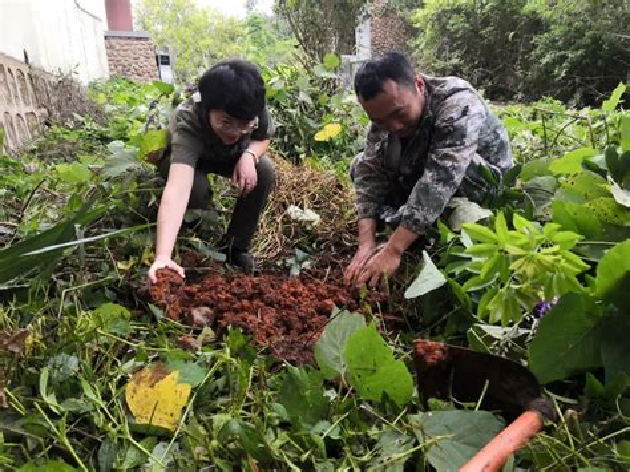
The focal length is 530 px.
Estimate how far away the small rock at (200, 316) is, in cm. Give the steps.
Endpoints: (187, 316), (213, 316)
Actual span ≈ 6.1 cm
Span in the image = 213 - 187 = 26 px
Depth = focal length * actual span / span in the image = 530 * 6.1 / 26 = 124.3 cm
